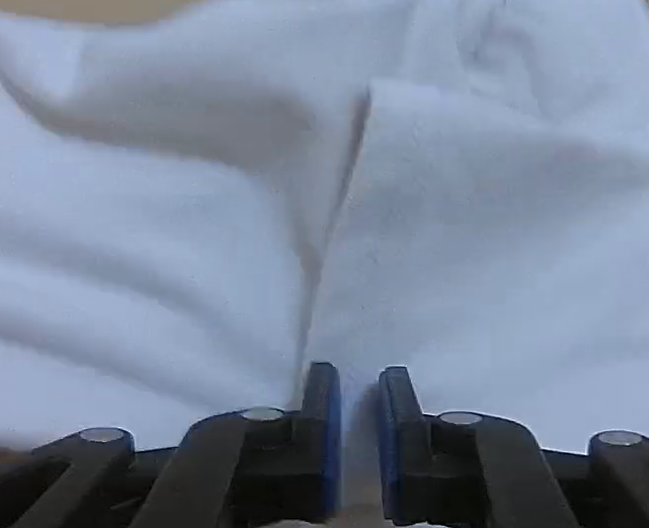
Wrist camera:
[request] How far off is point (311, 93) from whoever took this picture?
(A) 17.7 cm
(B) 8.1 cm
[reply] A
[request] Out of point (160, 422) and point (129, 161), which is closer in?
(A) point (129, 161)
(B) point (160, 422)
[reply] B
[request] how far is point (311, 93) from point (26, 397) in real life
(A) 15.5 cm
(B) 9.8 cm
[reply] B
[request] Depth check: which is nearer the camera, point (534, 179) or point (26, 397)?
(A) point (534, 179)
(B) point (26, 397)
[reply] B
